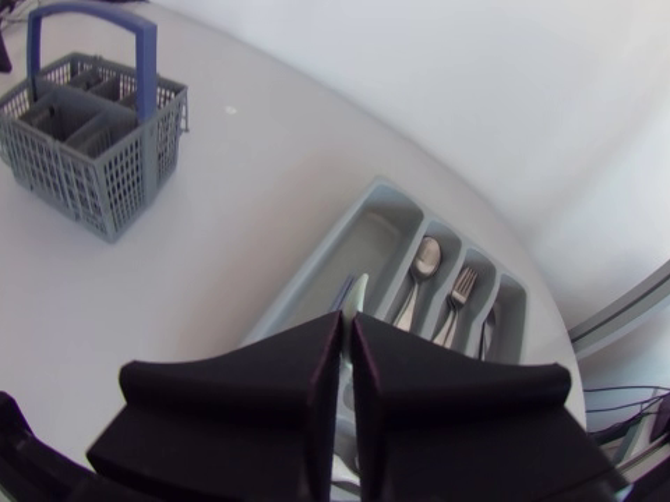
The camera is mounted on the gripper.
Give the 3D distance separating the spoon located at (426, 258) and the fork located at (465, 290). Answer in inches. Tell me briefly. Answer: Somewhere around 3.0 in.
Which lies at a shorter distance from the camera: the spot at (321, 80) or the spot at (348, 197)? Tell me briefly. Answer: The spot at (348, 197) is closer.
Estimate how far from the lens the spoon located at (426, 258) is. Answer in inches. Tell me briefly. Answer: Somewhere near 16.0 in.
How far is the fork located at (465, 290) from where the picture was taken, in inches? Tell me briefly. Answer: I'd say 16.3 in.
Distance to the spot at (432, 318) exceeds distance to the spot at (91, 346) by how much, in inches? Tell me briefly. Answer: It's 5.3 in deeper.
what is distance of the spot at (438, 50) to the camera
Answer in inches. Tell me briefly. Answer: I'd say 19.9 in.
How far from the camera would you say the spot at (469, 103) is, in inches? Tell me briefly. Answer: It's 21.4 in away.
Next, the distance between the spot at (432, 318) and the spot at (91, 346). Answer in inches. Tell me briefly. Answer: They're about 14.2 in apart.
